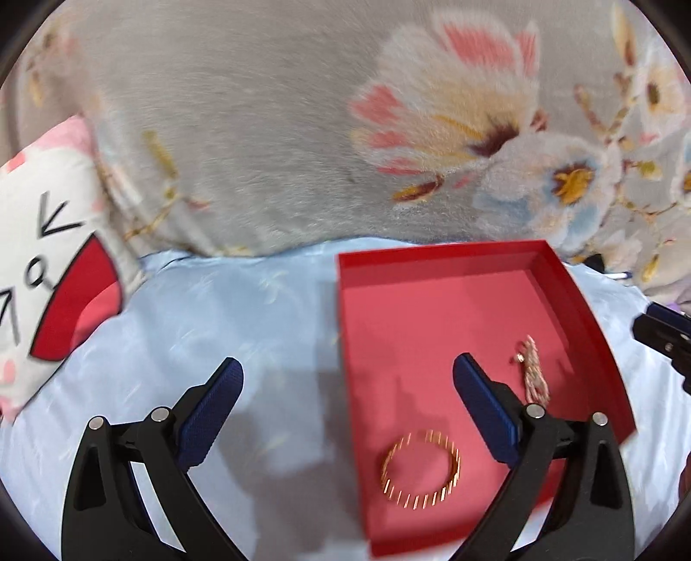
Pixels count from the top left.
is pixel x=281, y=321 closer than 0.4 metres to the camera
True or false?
true
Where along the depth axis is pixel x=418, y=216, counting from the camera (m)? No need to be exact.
0.29 metres
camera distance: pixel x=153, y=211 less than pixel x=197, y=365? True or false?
false
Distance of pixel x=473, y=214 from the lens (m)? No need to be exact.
0.28 metres
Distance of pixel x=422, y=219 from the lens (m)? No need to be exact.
0.29 metres
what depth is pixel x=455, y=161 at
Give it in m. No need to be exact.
0.23 metres
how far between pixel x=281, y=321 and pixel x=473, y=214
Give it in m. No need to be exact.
0.24 metres
